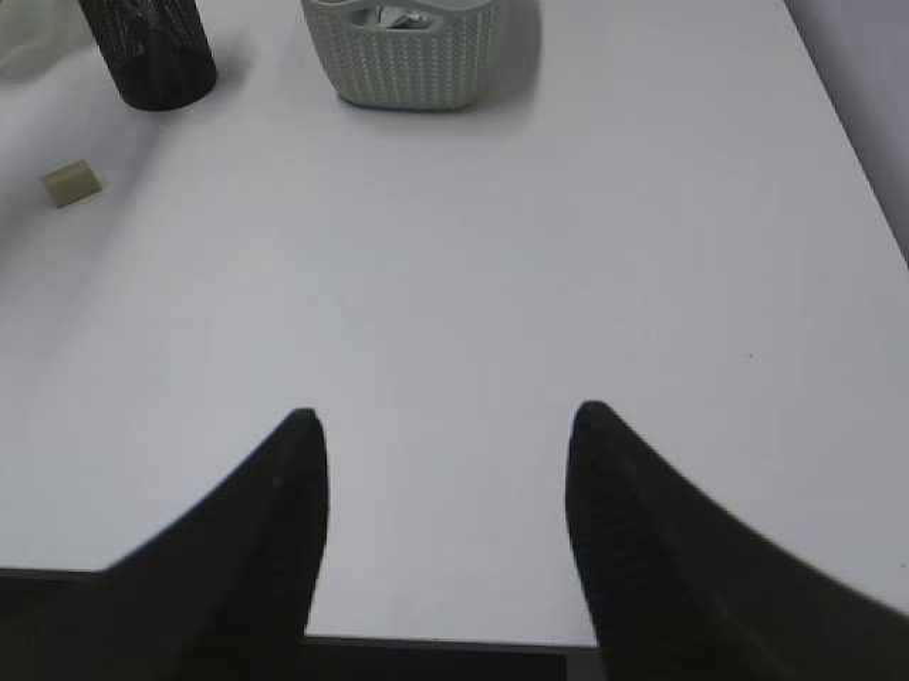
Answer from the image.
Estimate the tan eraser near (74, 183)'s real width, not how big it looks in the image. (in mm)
Around 23 millimeters.

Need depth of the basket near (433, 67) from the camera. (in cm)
Around 49.2 centimeters.

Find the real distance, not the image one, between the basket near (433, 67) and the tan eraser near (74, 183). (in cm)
Around 25.6 centimeters.

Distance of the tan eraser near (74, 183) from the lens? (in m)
Around 0.471 meters.

